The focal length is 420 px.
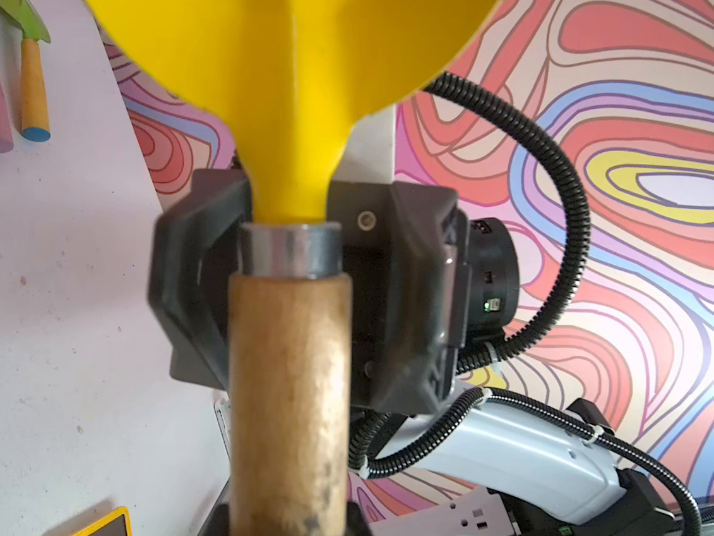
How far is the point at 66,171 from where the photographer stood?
0.423m

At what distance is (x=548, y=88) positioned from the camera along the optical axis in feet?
2.141

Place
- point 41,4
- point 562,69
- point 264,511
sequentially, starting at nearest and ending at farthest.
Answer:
1. point 264,511
2. point 41,4
3. point 562,69

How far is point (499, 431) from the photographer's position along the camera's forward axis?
1.009 ft

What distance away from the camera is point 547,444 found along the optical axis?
0.324 metres

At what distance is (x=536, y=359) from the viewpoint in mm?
692

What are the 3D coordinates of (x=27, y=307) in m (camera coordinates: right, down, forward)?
(-0.284, 0.031, 0.318)

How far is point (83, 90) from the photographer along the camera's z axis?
50.2 centimetres

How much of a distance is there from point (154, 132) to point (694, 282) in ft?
2.694

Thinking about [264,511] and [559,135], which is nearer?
[264,511]

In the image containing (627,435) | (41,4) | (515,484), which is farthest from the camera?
(627,435)

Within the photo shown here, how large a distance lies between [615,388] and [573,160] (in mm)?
317

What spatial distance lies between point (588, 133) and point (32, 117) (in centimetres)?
68.8

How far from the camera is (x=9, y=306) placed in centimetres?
30.0

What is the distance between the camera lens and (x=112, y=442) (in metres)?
0.368

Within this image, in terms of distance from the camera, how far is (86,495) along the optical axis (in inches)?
12.58

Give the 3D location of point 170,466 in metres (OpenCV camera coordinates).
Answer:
(-0.214, 0.213, 0.444)

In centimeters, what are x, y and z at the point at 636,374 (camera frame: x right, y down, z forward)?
(39.3, 14.7, 69.1)

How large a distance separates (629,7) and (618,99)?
105 millimetres

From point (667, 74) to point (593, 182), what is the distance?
147 mm

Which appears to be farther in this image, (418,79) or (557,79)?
(557,79)

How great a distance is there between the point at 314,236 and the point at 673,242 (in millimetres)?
742
